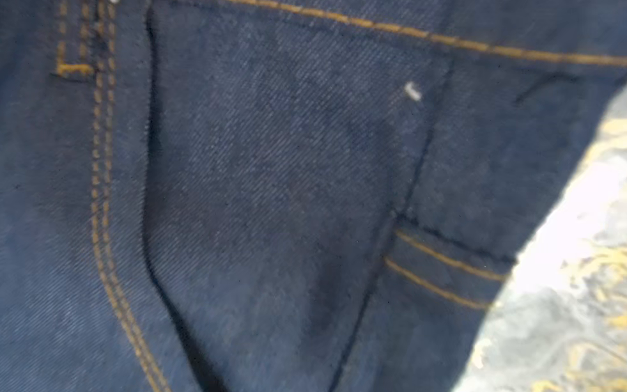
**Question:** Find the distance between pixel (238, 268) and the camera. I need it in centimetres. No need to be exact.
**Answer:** 11 cm

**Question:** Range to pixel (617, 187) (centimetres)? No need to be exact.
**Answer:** 11 cm

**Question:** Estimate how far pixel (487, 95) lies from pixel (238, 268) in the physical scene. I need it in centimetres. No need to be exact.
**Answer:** 6 cm

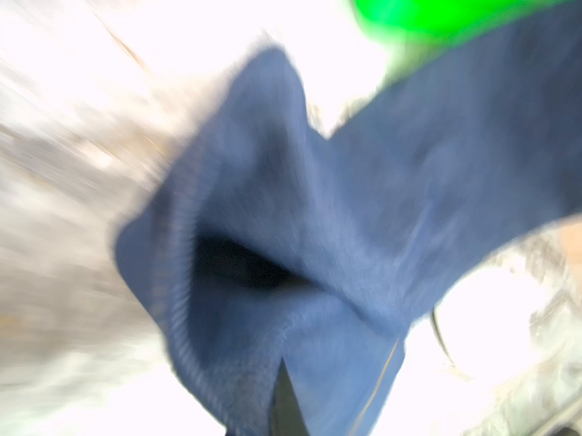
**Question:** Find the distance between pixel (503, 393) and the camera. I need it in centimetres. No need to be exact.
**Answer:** 31 cm

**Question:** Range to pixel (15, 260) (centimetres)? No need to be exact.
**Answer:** 14 cm

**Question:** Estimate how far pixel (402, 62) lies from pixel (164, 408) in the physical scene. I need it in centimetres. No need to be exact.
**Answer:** 46 cm

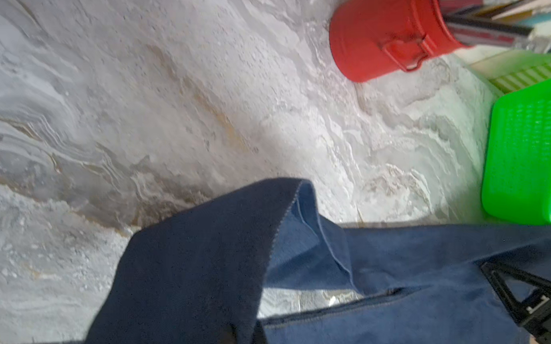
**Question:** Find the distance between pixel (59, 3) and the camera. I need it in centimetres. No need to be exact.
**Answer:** 19 cm

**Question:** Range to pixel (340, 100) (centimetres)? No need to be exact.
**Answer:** 34 cm

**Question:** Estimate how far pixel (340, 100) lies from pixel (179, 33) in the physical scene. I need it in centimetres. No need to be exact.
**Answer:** 20 cm

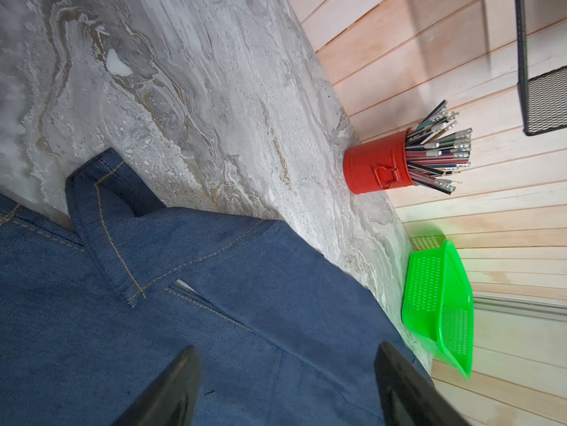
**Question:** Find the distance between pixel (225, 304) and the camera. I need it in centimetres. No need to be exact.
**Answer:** 27 cm

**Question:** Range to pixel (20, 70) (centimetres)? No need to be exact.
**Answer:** 18 cm

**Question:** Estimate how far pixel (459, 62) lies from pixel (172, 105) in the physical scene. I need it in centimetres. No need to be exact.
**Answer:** 43 cm

